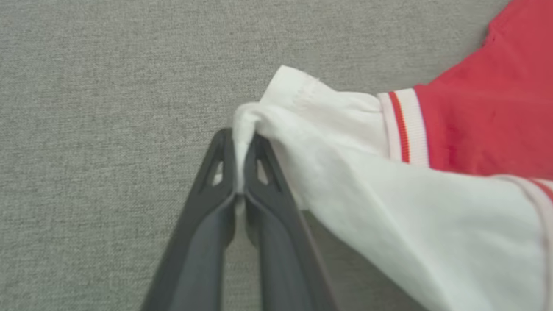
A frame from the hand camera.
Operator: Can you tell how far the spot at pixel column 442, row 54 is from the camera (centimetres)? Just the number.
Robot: 20.3
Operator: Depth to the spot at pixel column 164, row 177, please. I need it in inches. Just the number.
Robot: 5.9
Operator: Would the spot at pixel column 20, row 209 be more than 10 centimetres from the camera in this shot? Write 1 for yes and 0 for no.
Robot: 1
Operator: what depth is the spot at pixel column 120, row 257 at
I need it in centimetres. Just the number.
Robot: 13.5
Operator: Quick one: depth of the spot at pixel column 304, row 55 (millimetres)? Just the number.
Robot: 192
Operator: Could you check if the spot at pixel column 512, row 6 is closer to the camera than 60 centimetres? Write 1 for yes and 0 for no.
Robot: 1
